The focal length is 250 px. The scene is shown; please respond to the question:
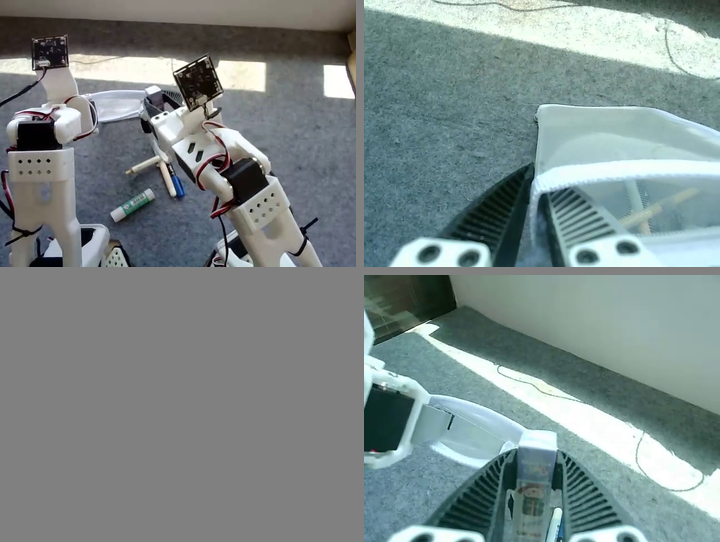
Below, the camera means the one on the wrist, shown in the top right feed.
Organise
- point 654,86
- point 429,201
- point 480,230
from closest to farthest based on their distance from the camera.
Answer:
1. point 480,230
2. point 429,201
3. point 654,86

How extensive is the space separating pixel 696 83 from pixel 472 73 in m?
0.268

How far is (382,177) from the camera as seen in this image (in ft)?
0.855

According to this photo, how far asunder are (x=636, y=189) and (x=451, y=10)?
0.939 ft

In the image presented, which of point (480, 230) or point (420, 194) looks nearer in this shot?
point (480, 230)

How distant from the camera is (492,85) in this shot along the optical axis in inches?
11.30

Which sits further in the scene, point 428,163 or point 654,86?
point 654,86

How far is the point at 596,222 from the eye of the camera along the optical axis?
0.089 m

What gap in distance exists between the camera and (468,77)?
0.287m

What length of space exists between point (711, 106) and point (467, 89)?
0.944ft

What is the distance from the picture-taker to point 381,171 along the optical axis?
262 mm

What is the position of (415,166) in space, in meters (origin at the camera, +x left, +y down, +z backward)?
(0.131, 0.036, -0.265)

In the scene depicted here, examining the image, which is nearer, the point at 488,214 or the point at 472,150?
the point at 488,214

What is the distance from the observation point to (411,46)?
0.947ft

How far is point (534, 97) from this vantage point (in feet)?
0.945

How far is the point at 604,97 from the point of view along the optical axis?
0.294 metres

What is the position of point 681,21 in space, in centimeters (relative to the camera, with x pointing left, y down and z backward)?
(-17.8, -14.1, -31.9)

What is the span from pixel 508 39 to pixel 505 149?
0.432 ft

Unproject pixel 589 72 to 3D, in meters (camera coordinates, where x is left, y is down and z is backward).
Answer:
(-0.057, -0.072, -0.299)

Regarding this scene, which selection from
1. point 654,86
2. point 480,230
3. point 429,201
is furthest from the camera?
point 654,86

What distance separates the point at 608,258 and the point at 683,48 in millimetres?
321

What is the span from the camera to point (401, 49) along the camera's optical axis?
0.942 ft

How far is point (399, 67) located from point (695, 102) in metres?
0.345
